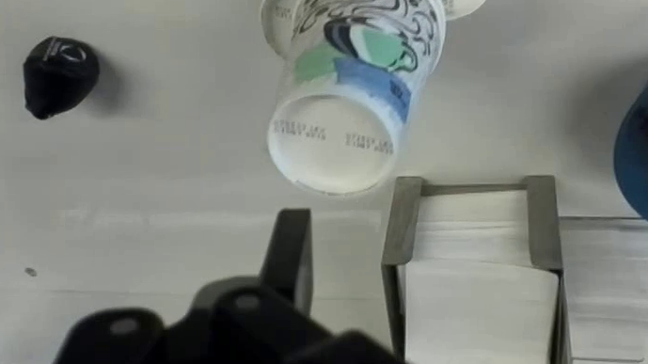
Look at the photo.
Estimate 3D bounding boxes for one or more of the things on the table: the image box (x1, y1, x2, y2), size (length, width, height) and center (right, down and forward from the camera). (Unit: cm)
small black object: [24, 37, 100, 119]; [4.8, 4.8, 5.8]; [-21.3, -9.1, 58.3] cm

